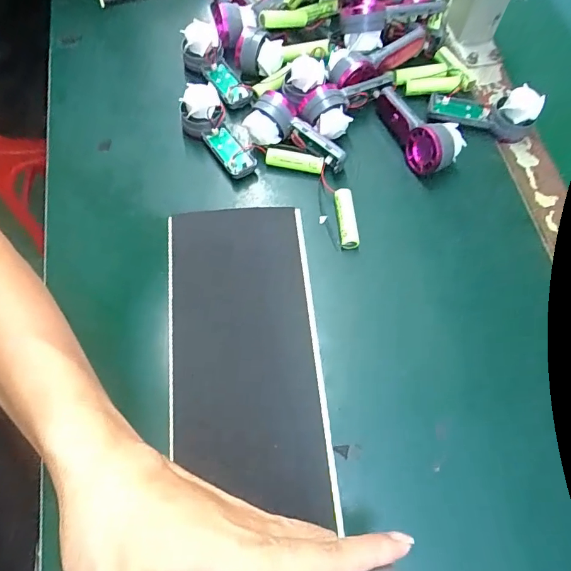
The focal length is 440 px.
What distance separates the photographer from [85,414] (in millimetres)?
228

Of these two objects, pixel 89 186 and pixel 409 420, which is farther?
pixel 89 186

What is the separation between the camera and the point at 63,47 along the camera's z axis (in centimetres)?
45.1

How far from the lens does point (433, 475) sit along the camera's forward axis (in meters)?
0.293

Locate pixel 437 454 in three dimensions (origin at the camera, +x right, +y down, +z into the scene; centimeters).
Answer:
(10.3, 11.4, 29.9)

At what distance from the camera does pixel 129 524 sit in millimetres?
191

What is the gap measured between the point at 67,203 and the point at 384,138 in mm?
283

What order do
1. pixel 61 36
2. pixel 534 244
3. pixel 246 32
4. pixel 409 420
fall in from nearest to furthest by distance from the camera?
1. pixel 409 420
2. pixel 534 244
3. pixel 246 32
4. pixel 61 36

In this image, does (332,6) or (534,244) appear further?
(332,6)

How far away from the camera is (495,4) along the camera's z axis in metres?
0.422

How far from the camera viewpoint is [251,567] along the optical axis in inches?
7.42

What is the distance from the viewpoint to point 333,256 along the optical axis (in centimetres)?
36.1

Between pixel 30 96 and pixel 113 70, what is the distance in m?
0.272

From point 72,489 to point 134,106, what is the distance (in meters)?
0.354

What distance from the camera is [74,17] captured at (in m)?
0.467

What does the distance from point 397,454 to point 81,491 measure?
0.195m

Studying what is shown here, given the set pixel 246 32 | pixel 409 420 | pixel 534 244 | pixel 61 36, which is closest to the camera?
pixel 409 420

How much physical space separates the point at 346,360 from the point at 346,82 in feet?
0.807

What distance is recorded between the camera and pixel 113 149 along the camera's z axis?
403 mm

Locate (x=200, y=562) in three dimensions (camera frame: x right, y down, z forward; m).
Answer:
(-0.036, 0.117, 0.187)

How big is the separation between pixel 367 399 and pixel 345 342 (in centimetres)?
4.5

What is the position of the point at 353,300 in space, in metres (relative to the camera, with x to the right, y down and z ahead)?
(0.053, 0.012, 0.350)

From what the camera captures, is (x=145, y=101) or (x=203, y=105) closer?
(x=203, y=105)
